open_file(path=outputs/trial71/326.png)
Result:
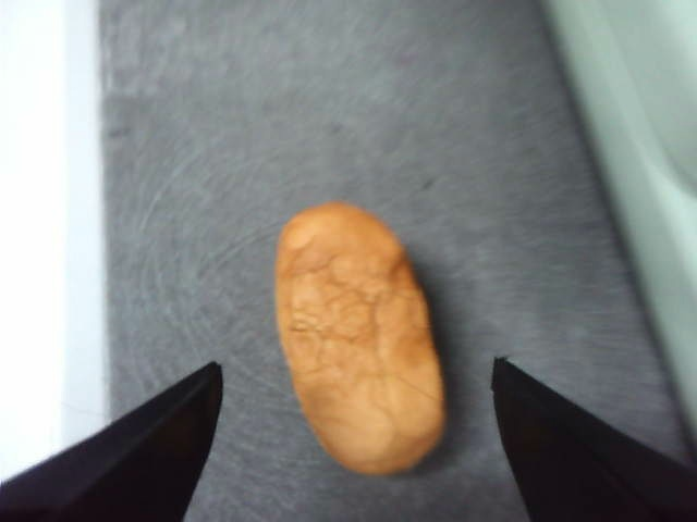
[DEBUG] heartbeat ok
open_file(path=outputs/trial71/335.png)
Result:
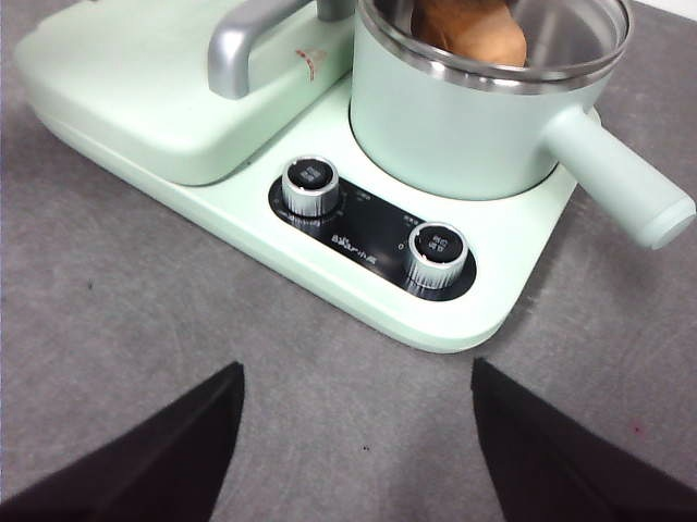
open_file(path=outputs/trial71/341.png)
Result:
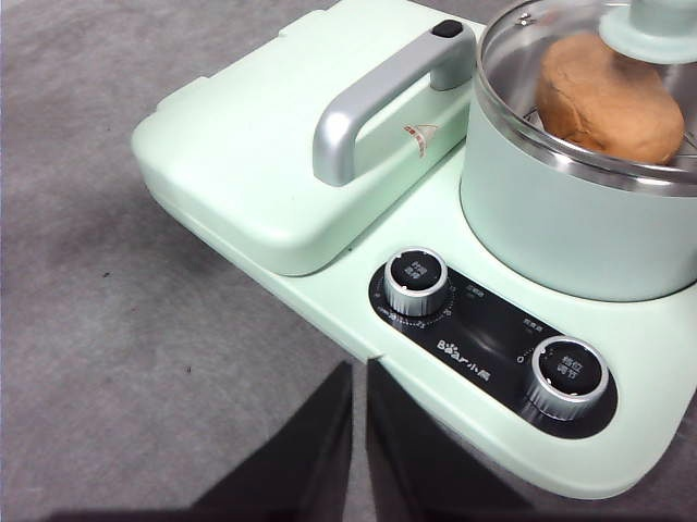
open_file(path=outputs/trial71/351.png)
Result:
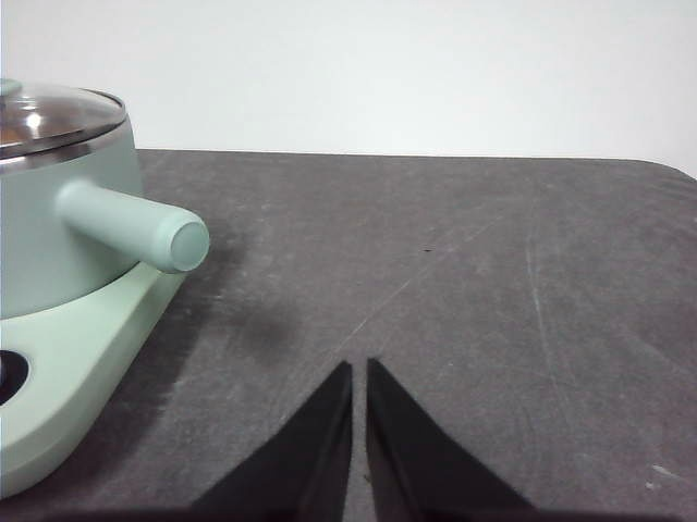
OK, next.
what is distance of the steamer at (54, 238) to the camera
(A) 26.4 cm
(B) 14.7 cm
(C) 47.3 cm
A
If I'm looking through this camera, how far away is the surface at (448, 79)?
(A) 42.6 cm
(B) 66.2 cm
B
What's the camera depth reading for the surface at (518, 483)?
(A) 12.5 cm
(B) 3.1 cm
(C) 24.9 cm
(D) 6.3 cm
C
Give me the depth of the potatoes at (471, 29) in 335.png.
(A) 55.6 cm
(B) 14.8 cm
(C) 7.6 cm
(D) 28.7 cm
D
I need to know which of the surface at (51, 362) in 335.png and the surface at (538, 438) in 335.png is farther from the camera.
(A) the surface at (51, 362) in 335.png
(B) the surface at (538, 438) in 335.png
A
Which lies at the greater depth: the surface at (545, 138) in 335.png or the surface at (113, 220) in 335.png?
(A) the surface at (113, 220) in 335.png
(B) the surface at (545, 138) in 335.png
A
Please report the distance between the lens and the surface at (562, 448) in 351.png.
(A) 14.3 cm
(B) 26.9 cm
B
